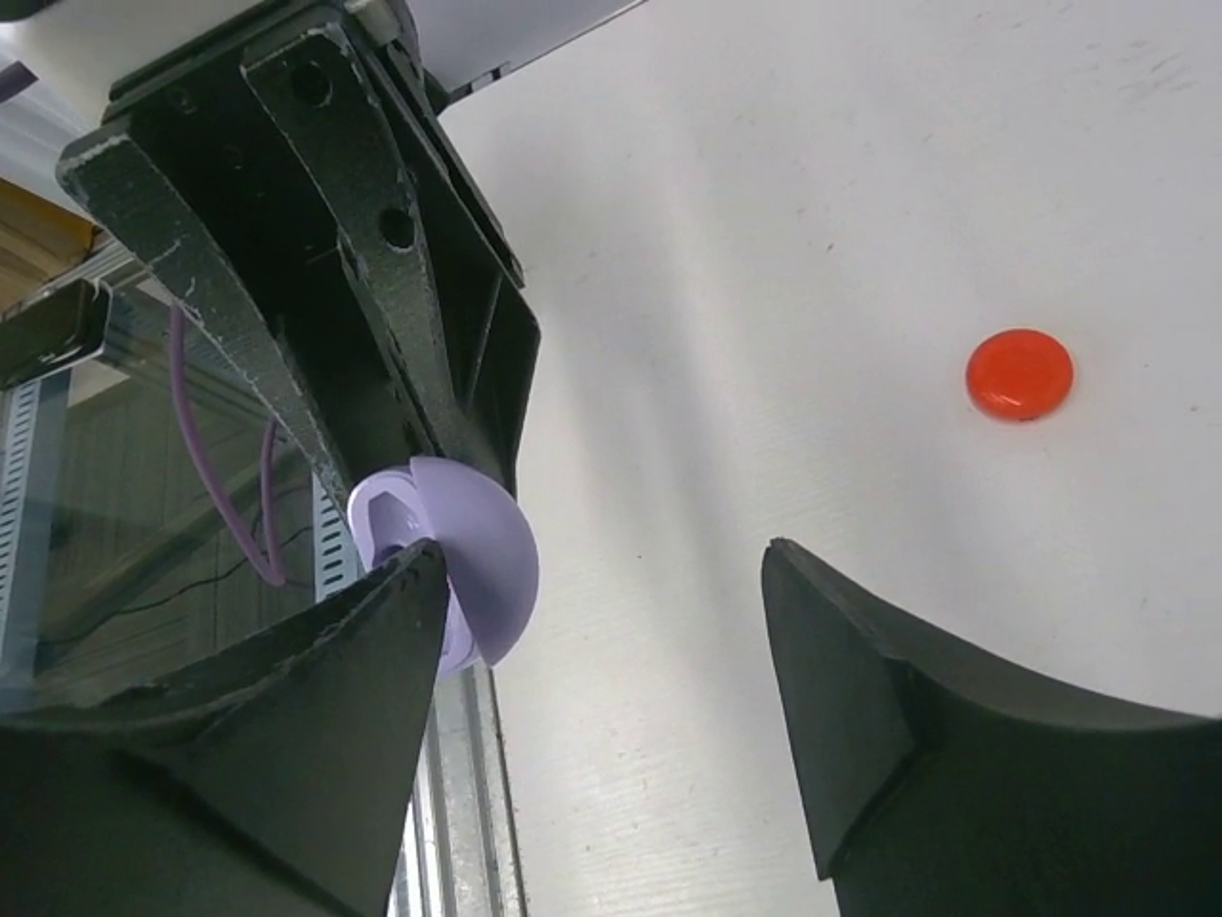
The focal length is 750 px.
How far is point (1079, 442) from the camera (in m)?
0.371
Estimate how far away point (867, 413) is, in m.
0.416
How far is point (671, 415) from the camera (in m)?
0.462
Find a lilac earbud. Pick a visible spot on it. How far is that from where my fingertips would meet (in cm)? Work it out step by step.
Where the fingertips would meet: at (606, 552), depth ~ 14.9 cm
Lilac earbud: at (434, 497), depth ~ 15.5 cm
Ahead = object depth - fingertip depth = 15.5 - 14.9 = 0.6 cm
Right of the fingertips ~ -3.6 cm
Down from the fingertips ~ -1.1 cm
Total distance = sqrt(ahead**2 + right**2 + down**2) = sqrt(0.6**2 + (-3.6)**2 + (-1.1)**2) = 3.8 cm
